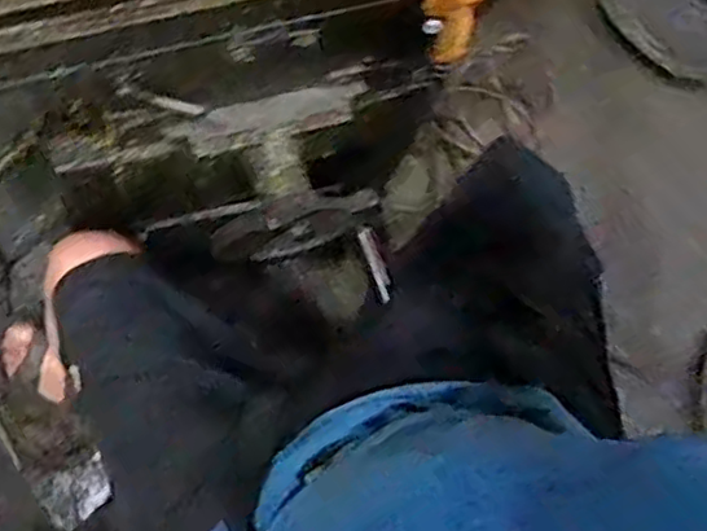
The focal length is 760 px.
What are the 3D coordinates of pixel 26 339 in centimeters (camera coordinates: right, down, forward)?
(-45.0, 10.4, 100.7)

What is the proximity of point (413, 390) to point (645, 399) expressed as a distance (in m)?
0.994

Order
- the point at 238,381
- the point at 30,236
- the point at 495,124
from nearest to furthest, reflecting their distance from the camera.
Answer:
the point at 238,381
the point at 30,236
the point at 495,124

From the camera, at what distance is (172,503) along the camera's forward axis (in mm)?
604

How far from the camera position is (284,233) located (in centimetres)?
74.9

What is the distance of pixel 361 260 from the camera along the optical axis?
73.5cm

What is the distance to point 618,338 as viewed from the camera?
153.3 centimetres

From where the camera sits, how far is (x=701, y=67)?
1.669 metres

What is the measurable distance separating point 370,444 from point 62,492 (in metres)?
0.678

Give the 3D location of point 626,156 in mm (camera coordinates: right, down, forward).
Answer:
(532, -228, 1627)

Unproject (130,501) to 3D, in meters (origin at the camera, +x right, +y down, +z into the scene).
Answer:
(-0.179, 0.185, 0.609)

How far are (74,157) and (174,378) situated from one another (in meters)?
0.235

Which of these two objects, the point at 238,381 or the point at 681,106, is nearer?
the point at 238,381

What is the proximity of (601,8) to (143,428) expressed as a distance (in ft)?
4.554

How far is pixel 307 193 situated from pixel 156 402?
0.749ft

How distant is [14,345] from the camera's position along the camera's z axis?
100.0 cm

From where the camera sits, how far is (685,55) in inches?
65.70

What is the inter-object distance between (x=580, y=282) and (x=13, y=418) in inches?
30.07

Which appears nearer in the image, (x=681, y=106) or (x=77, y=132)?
(x=77, y=132)

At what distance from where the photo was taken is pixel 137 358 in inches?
24.28

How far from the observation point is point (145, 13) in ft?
1.640

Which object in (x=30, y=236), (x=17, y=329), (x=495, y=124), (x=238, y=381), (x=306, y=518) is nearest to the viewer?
(x=306, y=518)
